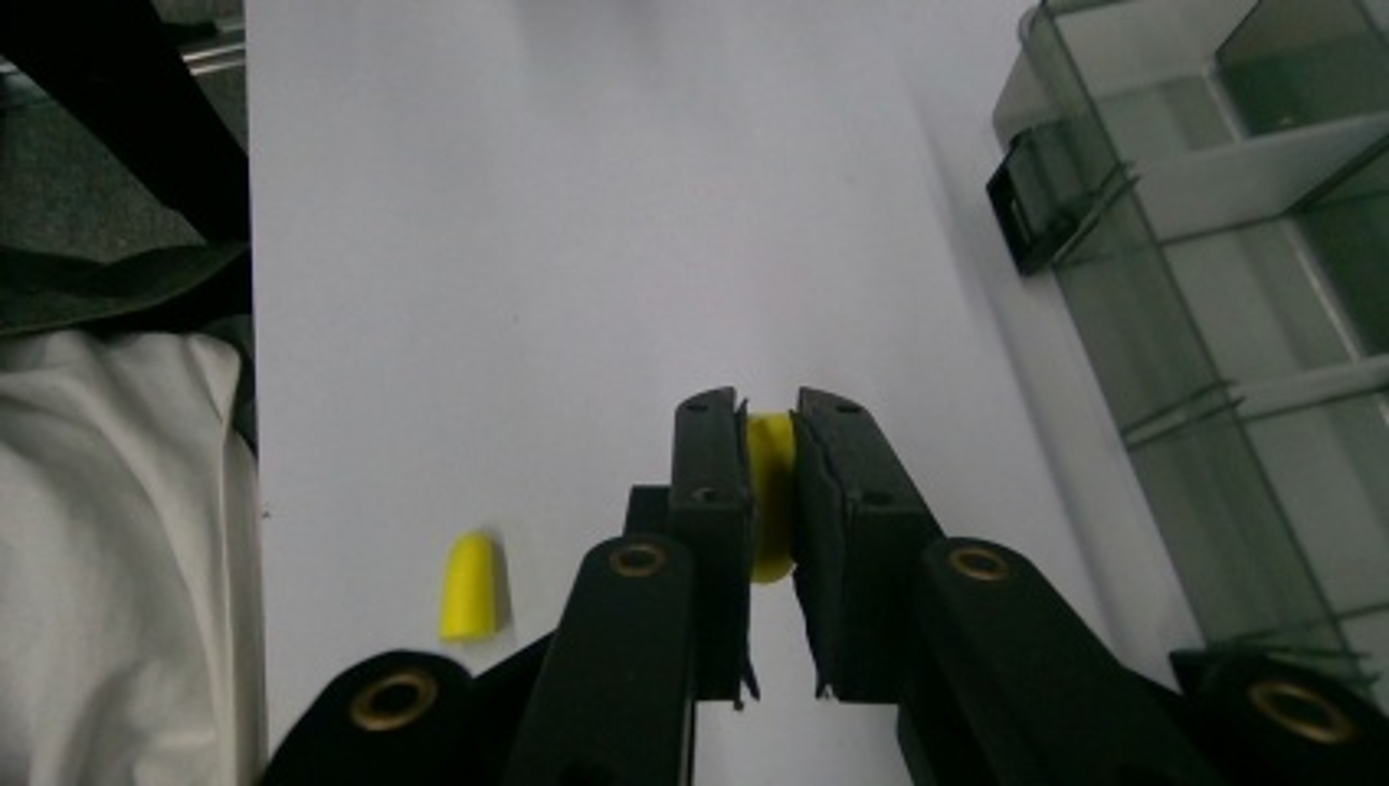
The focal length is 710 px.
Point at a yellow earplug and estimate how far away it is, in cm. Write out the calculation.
Location: (771, 492)
Endpoints: (771, 414), (771, 581)
Size in pixels = 581 − 414 = 167 px
True size ≈ 2.2 cm
Depth = focal length × true size / size in pixels = 710 × 2.2 / 167 = 9.4 cm
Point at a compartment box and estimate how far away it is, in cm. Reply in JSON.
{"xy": [1246, 309], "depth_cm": 17.6}
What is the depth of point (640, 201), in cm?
20.1
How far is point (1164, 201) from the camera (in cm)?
15.9
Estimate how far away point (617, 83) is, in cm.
21.4
